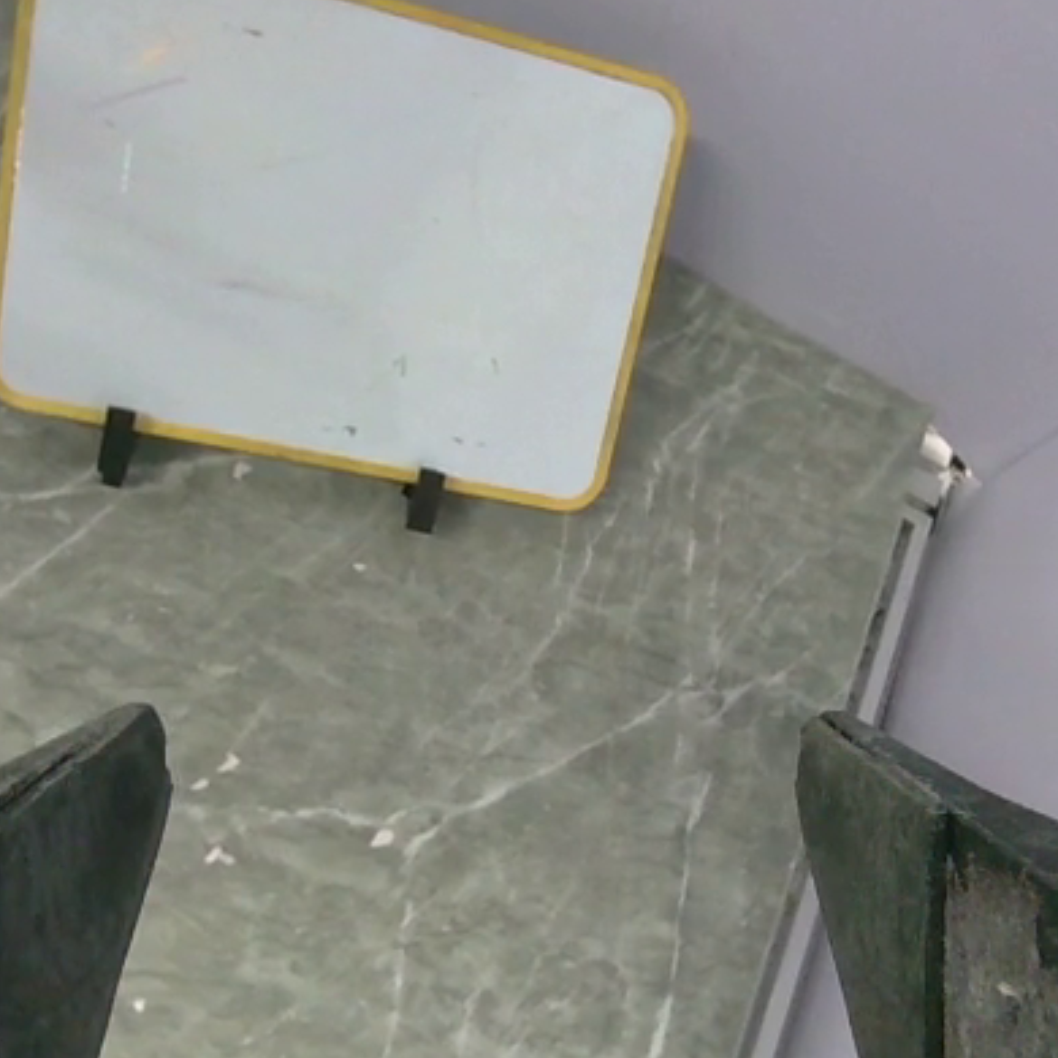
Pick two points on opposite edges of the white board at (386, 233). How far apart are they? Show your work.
Real size: about 29.8 cm
Edge pixels: (4, 161), (649, 283)
Size in the image = sqrt((649 - 4)^2 + (283 - 161)^2) = 656 px
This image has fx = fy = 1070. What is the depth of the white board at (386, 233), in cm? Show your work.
Distance = focal length * real size / size in the image = 1070 * 29.8 / 656 = 48.6 cm
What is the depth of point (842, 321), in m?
0.63
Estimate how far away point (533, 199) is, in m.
0.51
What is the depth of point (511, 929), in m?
0.49
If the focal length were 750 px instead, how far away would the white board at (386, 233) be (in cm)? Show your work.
Distance = focal length * real size / size in the image = 750 * 29.8 / 656 = 34.1 cm
